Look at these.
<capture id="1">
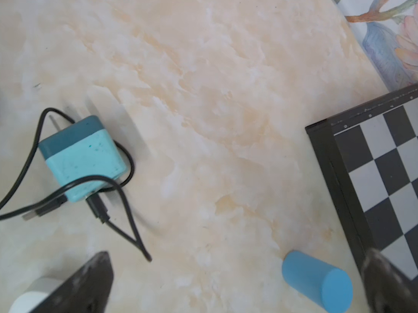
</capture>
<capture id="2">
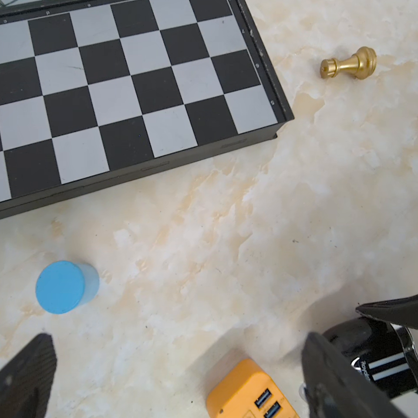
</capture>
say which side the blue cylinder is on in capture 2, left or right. left
